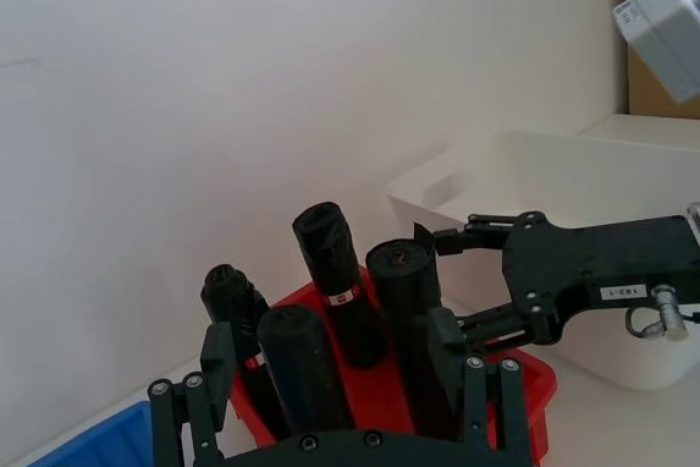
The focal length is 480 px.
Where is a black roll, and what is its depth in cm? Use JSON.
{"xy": [321, 229], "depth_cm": 39.1}
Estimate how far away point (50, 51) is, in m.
0.423
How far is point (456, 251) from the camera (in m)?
0.342
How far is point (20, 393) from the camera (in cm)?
45.4
